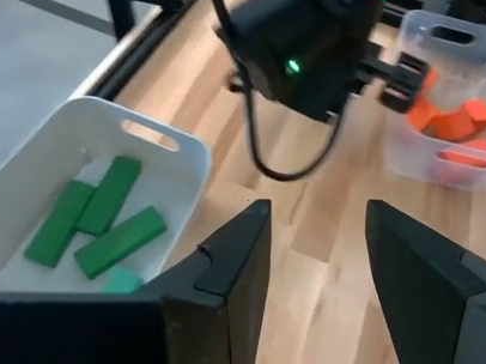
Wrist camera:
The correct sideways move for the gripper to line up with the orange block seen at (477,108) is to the right.
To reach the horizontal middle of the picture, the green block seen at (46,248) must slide right.
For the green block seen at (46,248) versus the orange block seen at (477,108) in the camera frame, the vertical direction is down.
